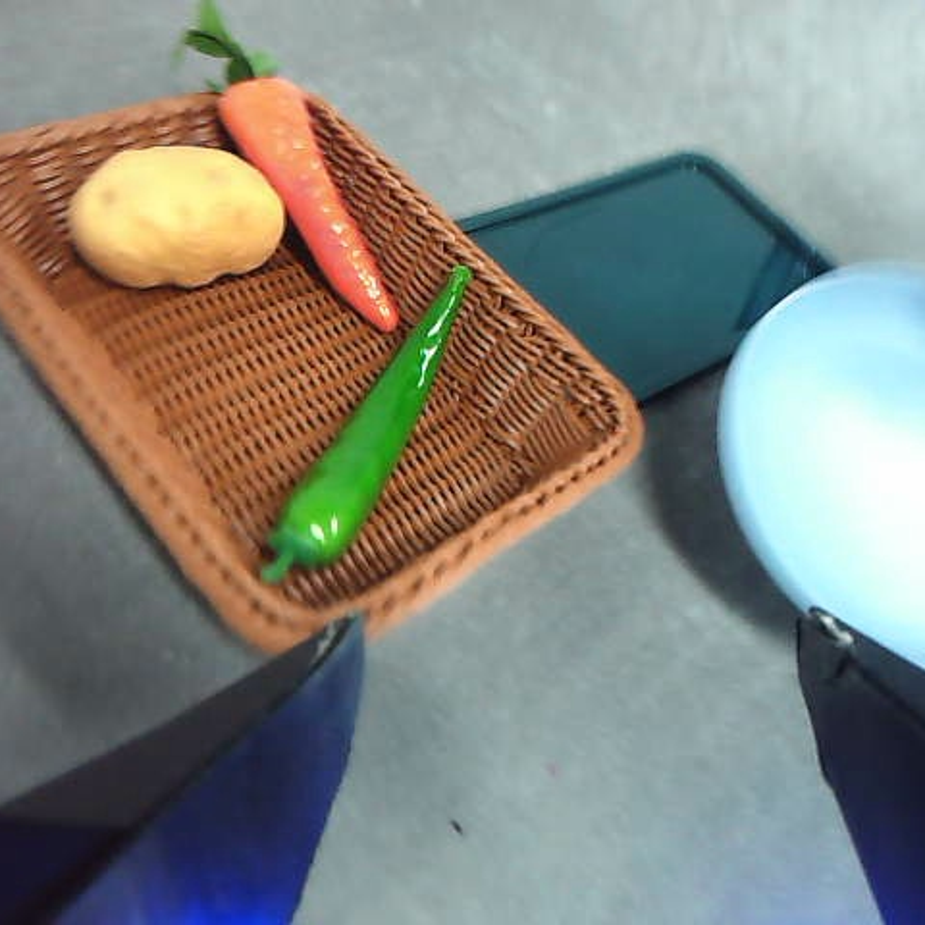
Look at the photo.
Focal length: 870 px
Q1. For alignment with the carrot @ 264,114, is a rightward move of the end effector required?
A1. no

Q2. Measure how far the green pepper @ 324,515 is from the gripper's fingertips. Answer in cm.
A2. Looks like 23.5 centimeters.

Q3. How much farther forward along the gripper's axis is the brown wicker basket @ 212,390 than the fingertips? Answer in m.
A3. About 0.275 meters along the axis.

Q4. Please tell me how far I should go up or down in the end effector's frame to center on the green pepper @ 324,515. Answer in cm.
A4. The TCP, moving up or down in the gripper frame to center on the green pepper @ 324,515, needs to go 6.8 centimeters down.

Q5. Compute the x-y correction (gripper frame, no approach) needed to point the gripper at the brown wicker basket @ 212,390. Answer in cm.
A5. Go 17.1 centimeters to the left and 3.8 centimeters down.

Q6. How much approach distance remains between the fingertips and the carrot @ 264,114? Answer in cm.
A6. Estimated 34.5 centimeters.

